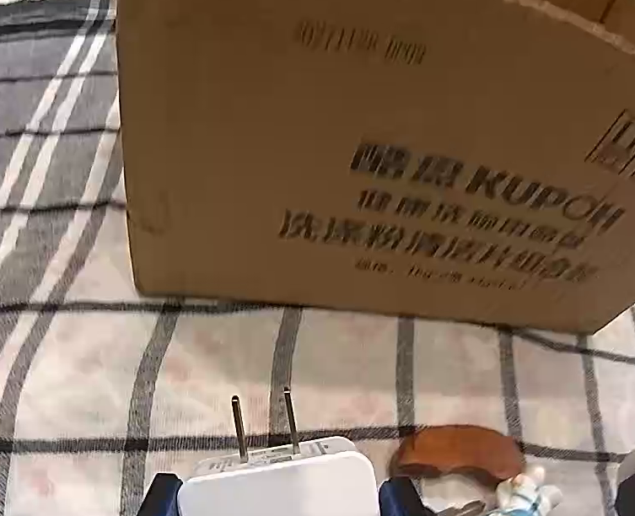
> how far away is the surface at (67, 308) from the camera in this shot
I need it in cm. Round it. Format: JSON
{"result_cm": 20}
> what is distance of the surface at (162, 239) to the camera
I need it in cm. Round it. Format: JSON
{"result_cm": 18}
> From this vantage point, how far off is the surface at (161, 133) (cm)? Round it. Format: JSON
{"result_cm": 14}
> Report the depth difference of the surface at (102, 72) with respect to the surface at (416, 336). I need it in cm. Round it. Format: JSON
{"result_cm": 7}
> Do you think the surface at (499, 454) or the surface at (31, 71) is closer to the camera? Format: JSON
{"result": "surface at (499, 454)"}
